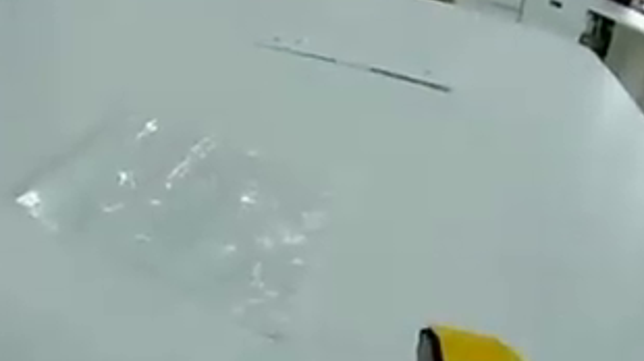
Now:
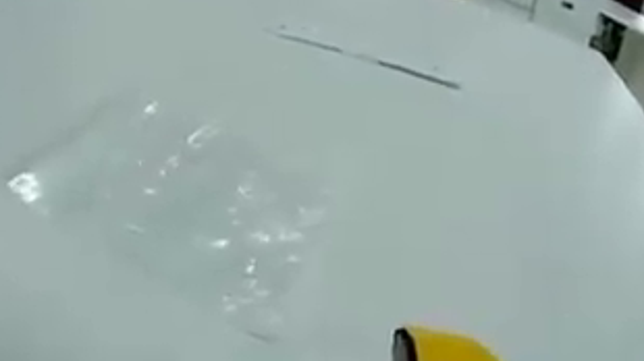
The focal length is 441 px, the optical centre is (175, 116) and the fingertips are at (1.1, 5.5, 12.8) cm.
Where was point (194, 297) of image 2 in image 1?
[200, 302]
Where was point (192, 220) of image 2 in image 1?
[197, 229]
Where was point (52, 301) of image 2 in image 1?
[61, 312]
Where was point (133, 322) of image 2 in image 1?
[143, 328]
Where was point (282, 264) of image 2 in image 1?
[287, 266]
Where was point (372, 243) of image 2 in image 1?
[375, 244]
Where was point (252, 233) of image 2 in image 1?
[257, 238]
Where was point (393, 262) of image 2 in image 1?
[396, 261]
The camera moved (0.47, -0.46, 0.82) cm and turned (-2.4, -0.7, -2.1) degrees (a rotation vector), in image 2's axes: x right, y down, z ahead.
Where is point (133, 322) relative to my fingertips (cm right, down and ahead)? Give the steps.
In image 1: (143, 328)
Lens distortion: too large to triangulate
Depth by eye ≈ 23.1 cm
Right of the camera ≈ -2.4 cm
Down from the camera ≈ 11.8 cm
From the fingertips = (right, down, depth) − fingertips = (-2.4, 11.8, 23.1) − (1.1, 5.5, 12.8) = (-3.5, 6.3, 10.3) cm
Between the fingers? no
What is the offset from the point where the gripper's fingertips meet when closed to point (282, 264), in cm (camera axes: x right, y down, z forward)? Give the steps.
In image 1: (287, 266)
Lens distortion: too large to triangulate
Depth by eye ≈ 26.8 cm
Right of the camera ≈ 6.9 cm
Down from the camera ≈ 9.6 cm
From the fingertips = (right, down, depth) − fingertips = (6.9, 9.6, 26.8) − (1.1, 5.5, 12.8) = (5.8, 4.1, 14.0) cm
Between the fingers? no
